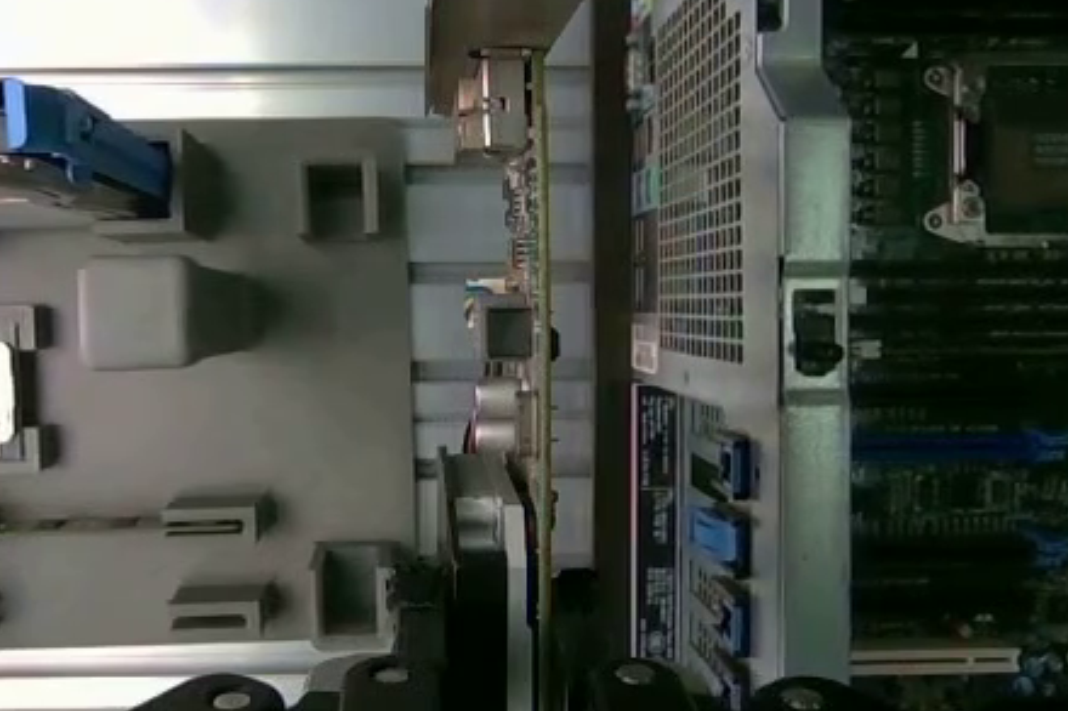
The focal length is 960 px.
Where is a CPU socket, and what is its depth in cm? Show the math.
Location: (1057, 137)
Opposite edges: (1046, 57), (1046, 243)
Size in pixels = 243 - 57 = 186 px
True size ≈ 7.3 cm
Depth = focal length * true size / size in pixels = 960 * 7.3 / 186 = 37.7 cm
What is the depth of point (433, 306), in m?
0.387
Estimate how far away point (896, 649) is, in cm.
36.3
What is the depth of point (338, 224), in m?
0.363
